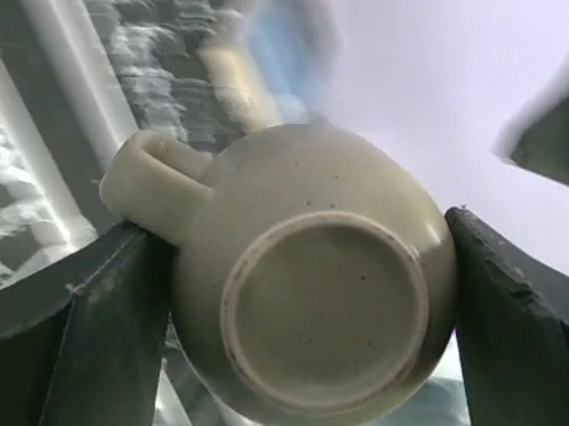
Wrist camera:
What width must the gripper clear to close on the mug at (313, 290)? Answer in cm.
5.8cm

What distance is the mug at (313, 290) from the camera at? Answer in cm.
11.2cm

